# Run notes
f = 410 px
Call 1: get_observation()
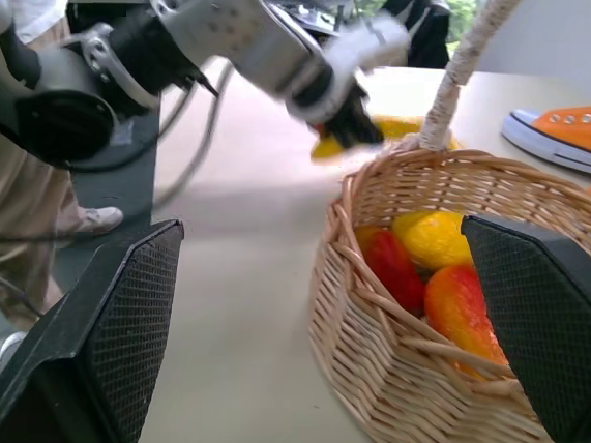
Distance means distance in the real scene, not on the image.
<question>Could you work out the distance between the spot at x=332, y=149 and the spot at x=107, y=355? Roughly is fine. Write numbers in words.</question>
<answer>Three hundred twenty-six millimetres</answer>
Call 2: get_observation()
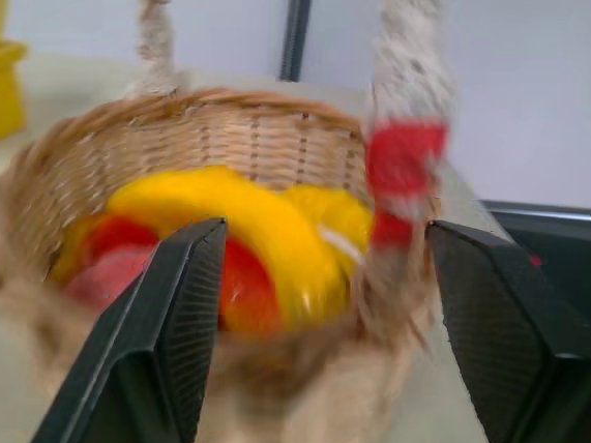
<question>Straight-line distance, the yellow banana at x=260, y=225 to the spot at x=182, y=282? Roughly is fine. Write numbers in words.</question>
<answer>One hundred twenty-seven millimetres</answer>
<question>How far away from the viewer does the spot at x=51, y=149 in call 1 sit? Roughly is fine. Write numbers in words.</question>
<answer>Two hundred eighty millimetres</answer>
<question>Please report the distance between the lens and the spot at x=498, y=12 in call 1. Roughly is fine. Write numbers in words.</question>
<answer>Two hundred thirteen millimetres</answer>
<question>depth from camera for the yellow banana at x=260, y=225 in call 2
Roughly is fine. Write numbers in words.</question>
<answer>One hundred ninety-six millimetres</answer>
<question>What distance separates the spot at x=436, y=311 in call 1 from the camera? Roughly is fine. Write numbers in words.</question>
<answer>Two hundred fifty-one millimetres</answer>
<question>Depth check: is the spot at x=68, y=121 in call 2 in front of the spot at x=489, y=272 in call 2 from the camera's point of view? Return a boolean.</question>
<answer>False</answer>
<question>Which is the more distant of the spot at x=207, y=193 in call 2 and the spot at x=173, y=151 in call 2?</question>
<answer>The spot at x=173, y=151 in call 2</answer>
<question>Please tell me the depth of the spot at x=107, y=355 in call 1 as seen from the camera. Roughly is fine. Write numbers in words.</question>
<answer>Sixty millimetres</answer>
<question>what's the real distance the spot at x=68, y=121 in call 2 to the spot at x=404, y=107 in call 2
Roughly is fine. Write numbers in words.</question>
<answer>One hundred ninety millimetres</answer>
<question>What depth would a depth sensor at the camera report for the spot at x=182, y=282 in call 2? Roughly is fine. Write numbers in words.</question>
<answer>Sixty-nine millimetres</answer>
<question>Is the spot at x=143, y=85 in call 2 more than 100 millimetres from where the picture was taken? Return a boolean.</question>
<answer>True</answer>
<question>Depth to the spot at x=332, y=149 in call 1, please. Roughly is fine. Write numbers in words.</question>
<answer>Three hundred sixty-nine millimetres</answer>
